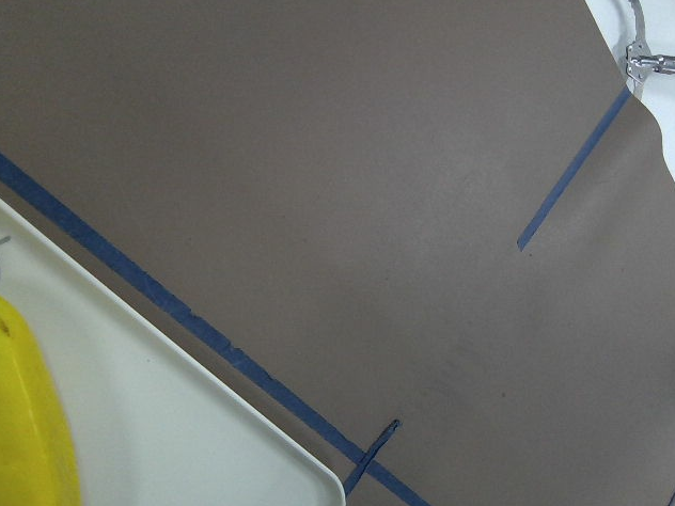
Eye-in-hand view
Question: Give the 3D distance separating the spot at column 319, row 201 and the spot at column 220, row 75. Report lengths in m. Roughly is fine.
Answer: 0.09 metres

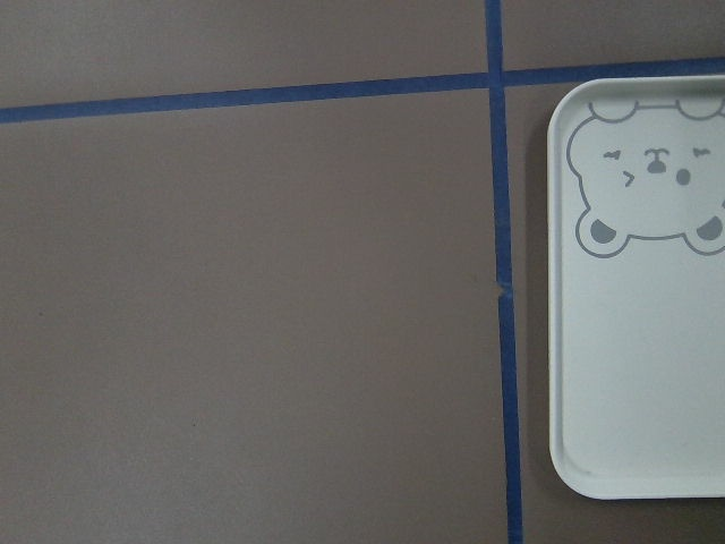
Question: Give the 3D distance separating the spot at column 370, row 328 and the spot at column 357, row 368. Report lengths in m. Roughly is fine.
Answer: 0.03 metres

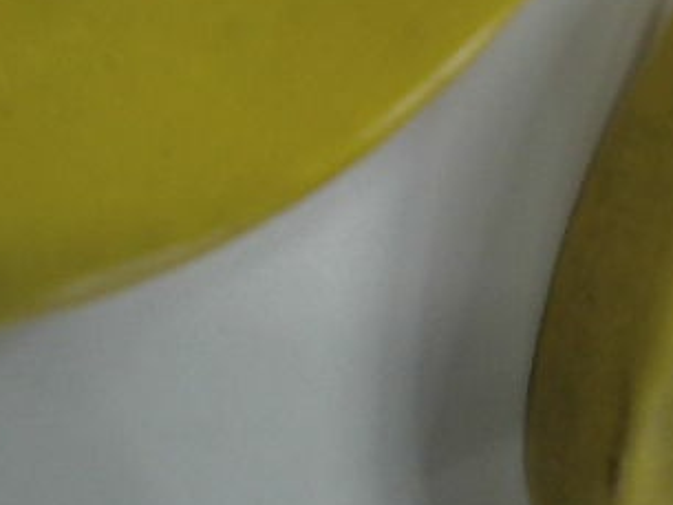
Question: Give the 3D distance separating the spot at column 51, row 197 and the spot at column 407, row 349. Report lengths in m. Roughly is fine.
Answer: 0.09 metres

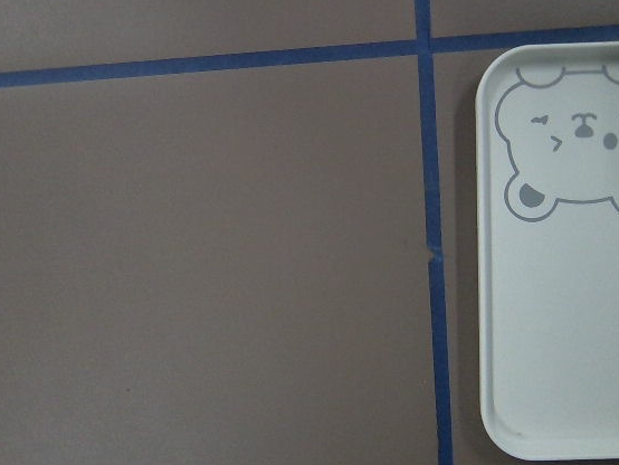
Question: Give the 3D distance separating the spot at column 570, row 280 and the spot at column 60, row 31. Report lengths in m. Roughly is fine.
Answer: 0.38 metres

